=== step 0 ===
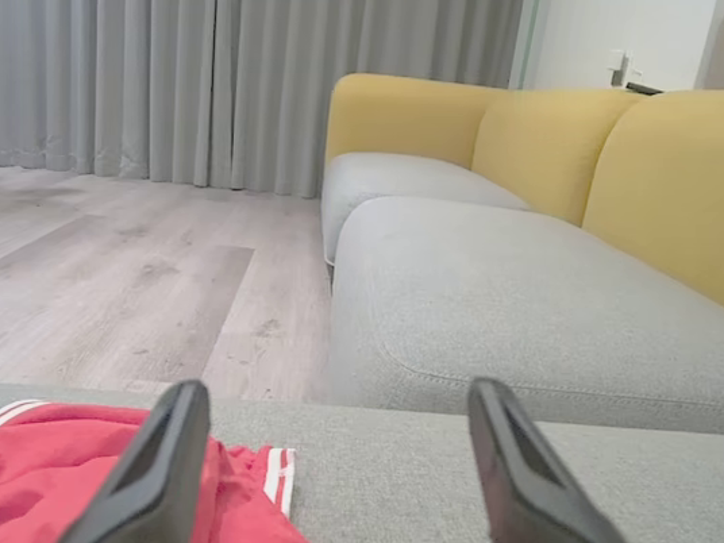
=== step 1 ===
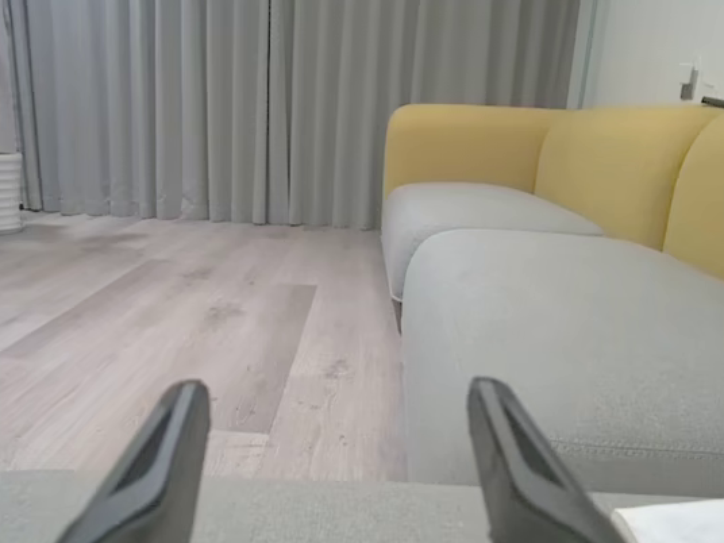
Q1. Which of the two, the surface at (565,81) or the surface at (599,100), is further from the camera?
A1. the surface at (565,81)

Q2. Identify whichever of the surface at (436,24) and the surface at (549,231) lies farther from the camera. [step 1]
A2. the surface at (436,24)

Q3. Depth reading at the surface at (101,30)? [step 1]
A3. 3.49 m

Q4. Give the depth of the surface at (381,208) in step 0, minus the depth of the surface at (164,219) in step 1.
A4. -2.12 m

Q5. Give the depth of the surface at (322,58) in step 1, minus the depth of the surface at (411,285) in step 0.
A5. 2.67 m

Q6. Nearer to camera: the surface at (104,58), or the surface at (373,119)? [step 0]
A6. the surface at (373,119)

